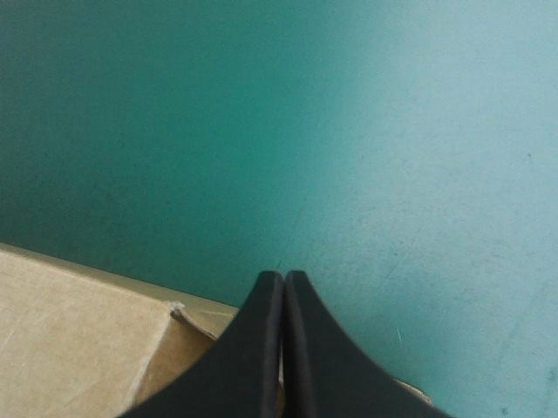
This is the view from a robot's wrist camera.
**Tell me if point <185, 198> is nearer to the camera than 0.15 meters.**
no

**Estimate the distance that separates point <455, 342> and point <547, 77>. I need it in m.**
It comes to 0.202 meters.

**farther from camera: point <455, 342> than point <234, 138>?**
no

